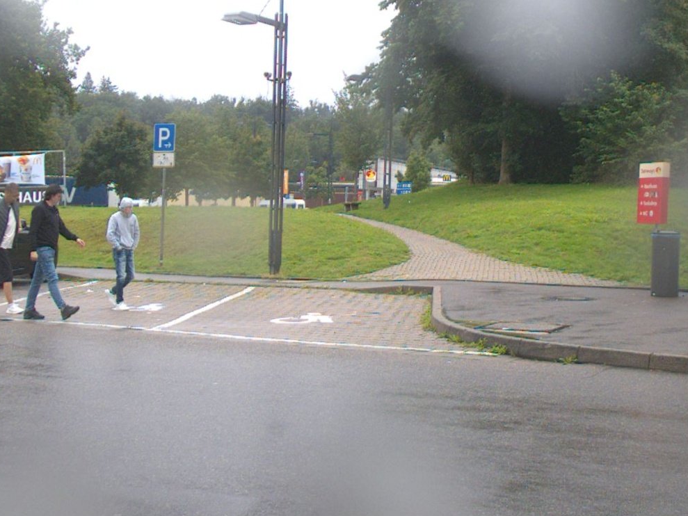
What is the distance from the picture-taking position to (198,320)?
624 inches

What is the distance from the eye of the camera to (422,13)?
138 feet

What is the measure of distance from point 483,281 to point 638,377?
10017mm

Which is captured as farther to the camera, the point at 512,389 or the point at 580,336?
the point at 580,336

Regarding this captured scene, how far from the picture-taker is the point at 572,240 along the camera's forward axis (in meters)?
27.5

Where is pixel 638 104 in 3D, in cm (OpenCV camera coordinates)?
(1088, -539, 4105)

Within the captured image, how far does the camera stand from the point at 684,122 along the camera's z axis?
1604 inches

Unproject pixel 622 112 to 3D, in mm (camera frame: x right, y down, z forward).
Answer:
(10233, -5089, 40737)

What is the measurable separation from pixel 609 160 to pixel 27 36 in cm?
2709

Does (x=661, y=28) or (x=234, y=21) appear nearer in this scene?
(x=234, y=21)

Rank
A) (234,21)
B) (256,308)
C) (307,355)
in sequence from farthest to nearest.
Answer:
(234,21) > (256,308) > (307,355)

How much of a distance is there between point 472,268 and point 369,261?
108 inches

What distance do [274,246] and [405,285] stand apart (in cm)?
485

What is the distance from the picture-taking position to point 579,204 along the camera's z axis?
33230mm

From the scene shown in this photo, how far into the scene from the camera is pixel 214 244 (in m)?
27.8

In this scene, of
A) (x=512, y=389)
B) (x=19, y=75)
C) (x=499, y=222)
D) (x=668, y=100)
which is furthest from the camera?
(x=19, y=75)

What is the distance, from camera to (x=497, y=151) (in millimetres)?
50287

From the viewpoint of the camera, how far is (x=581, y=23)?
41.3 meters

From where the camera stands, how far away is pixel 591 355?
11.1 metres

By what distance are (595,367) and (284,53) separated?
45.2 feet

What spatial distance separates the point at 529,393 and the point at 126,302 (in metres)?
9.33

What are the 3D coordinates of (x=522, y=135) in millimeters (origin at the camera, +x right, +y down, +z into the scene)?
(7358, -4826, 46103)

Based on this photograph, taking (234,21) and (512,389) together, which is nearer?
(512,389)
